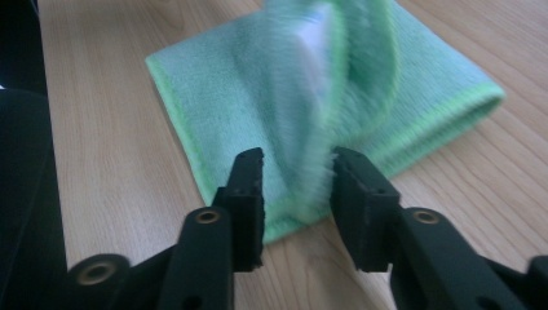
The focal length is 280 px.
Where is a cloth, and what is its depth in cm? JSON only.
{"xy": [213, 84], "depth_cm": 14.9}
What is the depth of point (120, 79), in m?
0.182
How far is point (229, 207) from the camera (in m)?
0.071
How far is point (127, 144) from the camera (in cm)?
15.6
